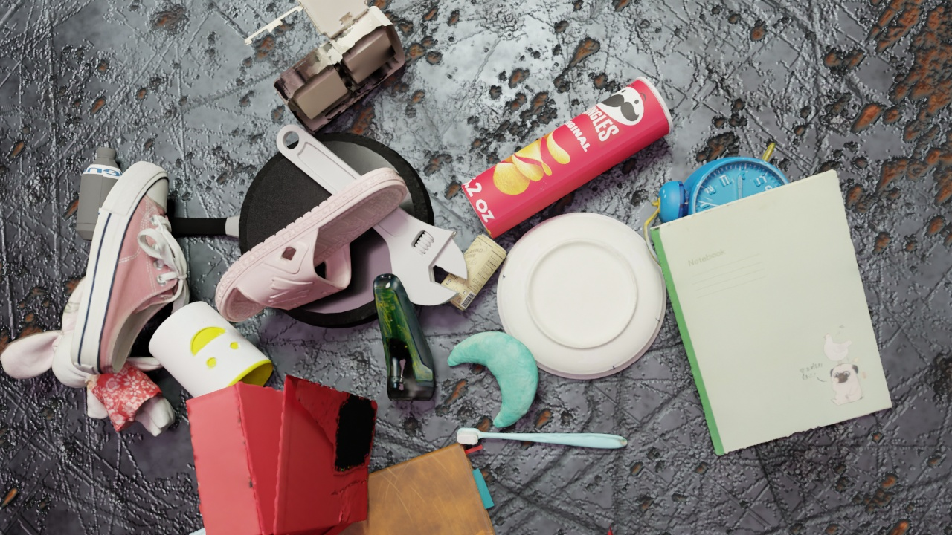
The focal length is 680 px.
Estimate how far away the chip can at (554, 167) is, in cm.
72.7
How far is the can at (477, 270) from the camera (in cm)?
74.4
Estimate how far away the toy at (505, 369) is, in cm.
73.2
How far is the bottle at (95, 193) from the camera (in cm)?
80.6
